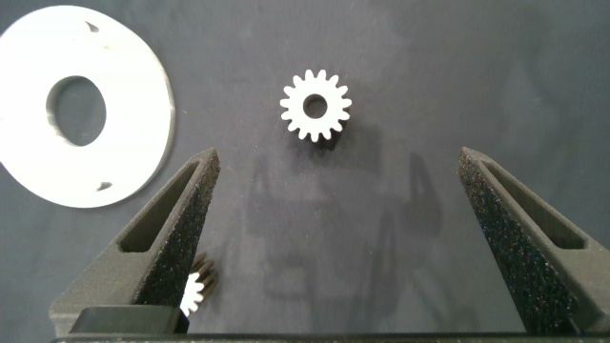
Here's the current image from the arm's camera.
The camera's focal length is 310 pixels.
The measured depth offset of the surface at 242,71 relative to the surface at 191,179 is 10.9 centimeters.
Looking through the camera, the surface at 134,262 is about 7.3 centimeters away.
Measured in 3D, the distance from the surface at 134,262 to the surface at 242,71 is 16.6 centimeters.
